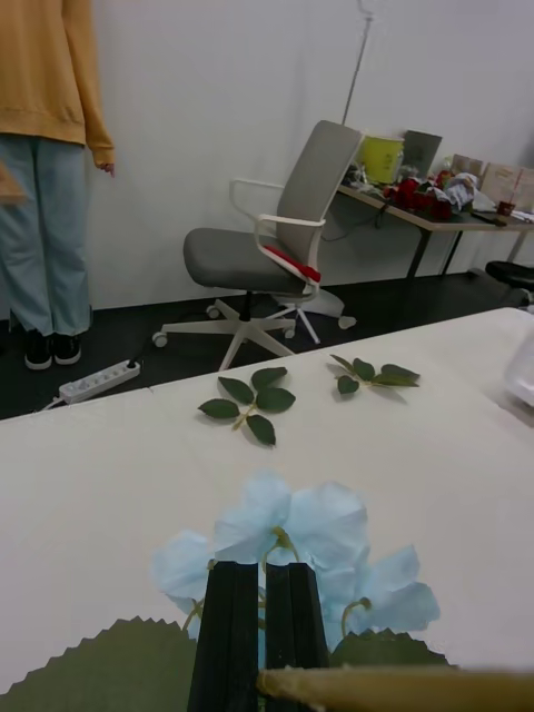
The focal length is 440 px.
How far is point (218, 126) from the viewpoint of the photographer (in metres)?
1.874

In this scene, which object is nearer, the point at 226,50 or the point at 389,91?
the point at 226,50

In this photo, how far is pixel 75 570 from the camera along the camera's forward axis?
31.3 centimetres

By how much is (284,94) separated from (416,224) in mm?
847

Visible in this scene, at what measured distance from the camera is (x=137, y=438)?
43.3 centimetres

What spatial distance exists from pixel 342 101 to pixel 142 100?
1.002m

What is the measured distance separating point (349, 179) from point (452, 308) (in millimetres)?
1292

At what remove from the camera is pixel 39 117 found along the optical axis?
4.339ft

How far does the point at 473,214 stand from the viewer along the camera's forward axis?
83.15 inches

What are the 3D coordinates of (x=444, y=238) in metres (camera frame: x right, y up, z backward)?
(1.375, 0.902, -3.321)

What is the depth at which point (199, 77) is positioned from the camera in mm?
1732

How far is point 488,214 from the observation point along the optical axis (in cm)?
217.8

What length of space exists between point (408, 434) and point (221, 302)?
5.928 feet

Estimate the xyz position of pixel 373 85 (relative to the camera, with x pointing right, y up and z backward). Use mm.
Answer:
(547, 1368, -2176)

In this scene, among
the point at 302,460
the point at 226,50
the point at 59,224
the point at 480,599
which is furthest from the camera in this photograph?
the point at 226,50

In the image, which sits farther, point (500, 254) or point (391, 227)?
point (500, 254)

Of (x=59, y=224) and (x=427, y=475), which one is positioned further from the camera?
(x=59, y=224)

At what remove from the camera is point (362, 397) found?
567mm

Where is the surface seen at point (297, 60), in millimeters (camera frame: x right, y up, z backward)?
(146, 1307, -1906)

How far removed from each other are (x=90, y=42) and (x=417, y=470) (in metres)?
1.588

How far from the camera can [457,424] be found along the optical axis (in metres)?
0.558

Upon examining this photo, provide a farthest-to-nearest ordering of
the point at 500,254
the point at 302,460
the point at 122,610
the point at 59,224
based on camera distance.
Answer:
the point at 500,254 > the point at 59,224 > the point at 302,460 > the point at 122,610

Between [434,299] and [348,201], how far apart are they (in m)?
1.024
